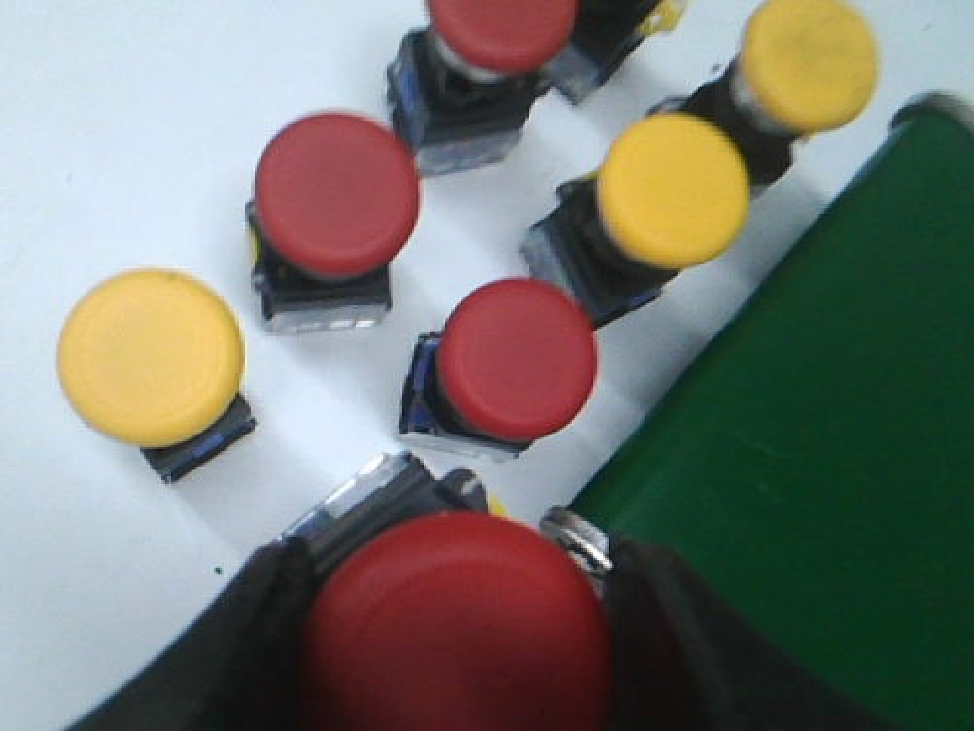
(1) Does the width of the yellow button near (150,348) exceed 6 centimeters? True or false?
Solution: False
(2) In the photo, compared with the red button near (457,677), is the yellow button near (150,348) down or up?
Solution: Up
(3) Which direction, right or left, gets the yellow button near (150,348) over to the red button near (457,677)?
Solution: Right
(4) Does sliding the yellow button near (150,348) across to the red button near (457,677) bring it closer to the camera or take it farther from the camera?
Solution: Closer
